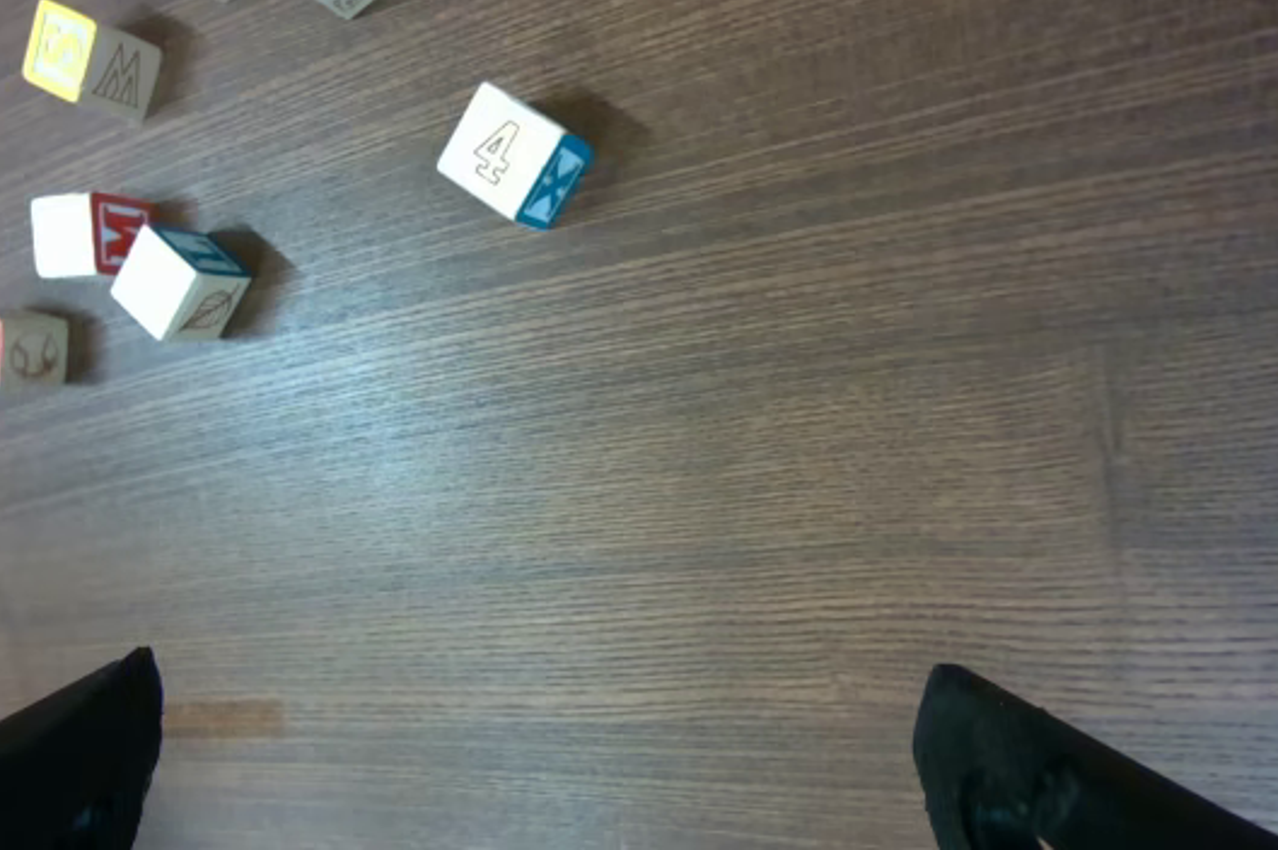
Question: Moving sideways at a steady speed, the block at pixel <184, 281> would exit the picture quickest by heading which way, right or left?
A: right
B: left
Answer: B

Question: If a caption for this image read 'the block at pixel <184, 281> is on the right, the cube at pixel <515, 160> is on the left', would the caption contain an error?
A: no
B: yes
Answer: B

